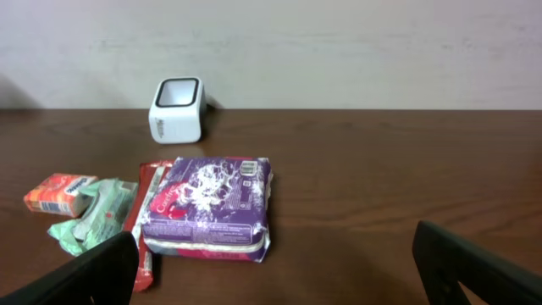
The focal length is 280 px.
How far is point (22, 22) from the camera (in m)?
0.552
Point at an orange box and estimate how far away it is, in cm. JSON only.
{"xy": [53, 198], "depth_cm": 33.1}
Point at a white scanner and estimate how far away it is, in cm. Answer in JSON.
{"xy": [178, 107], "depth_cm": 46.4}
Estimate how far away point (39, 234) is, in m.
0.319
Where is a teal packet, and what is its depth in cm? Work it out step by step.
Position in the image: (80, 233)
Edge pixels: (67, 251), (124, 181)
Size in the image = √((124 - 67)² + (251 - 181)²) = 90 px
Actual size ≈ 9.4 cm
Distance from the camera = focal length · actual size / size in the image = 280 · 9.4 / 90 = 29.2 cm
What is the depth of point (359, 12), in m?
0.491
